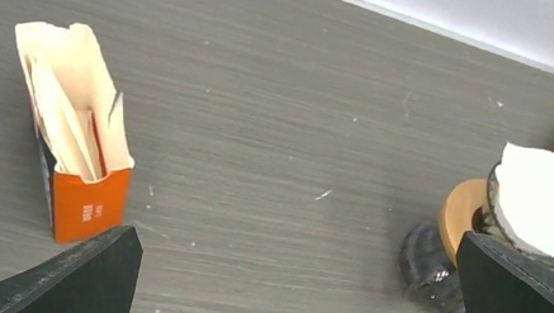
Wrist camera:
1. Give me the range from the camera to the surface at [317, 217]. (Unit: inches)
23.2 in
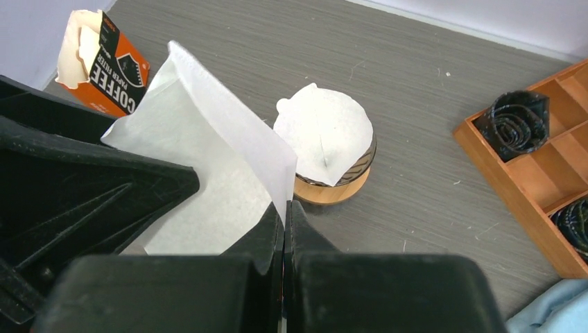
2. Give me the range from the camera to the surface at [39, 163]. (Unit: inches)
4.0 in
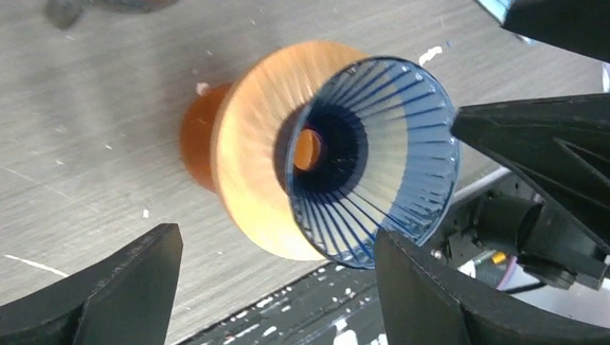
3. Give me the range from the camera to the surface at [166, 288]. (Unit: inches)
5.2 in
